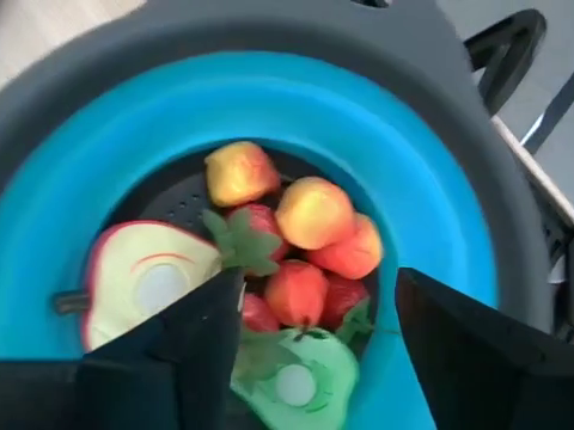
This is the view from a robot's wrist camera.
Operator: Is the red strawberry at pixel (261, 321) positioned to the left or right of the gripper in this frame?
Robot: Left.
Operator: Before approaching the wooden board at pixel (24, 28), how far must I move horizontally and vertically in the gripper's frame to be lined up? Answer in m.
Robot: Left: 0.122m, up: 0.073m.
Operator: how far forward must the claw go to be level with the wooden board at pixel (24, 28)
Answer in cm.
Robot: 8.6cm.
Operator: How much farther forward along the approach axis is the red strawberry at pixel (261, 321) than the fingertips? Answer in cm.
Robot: 4.4cm.
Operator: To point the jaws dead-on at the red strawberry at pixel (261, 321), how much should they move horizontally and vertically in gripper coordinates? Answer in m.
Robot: Left: 0.020m, down: 0.045m.
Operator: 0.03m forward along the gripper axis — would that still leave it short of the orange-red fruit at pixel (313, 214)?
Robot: Yep.
